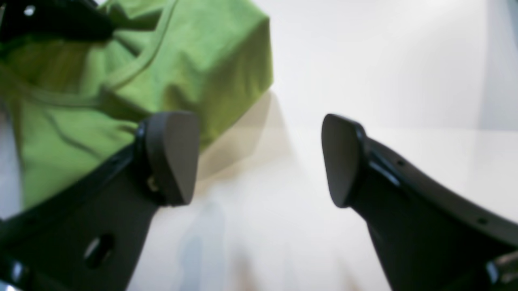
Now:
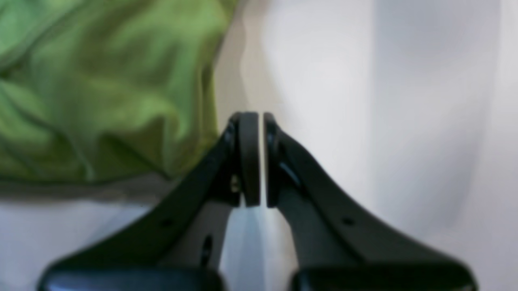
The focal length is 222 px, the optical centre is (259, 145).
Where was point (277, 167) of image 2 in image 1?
on the gripper
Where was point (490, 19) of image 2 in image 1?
out of view
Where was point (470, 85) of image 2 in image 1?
out of view
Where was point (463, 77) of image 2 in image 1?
out of view
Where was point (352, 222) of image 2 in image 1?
on the gripper
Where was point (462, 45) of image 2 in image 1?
out of view
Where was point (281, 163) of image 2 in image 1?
on the gripper
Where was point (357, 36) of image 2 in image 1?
[455, 168]
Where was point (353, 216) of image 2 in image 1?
on the gripper
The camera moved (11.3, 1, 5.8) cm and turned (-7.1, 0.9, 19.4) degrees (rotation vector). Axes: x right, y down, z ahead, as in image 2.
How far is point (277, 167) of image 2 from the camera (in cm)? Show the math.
Same point in image 1: it moves with the camera, so can't triangulate
Estimated depth ≈ 9.0 cm
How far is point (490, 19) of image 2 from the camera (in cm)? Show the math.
Same point in image 1: out of view, so can't triangulate
Estimated depth ≈ 17.3 cm
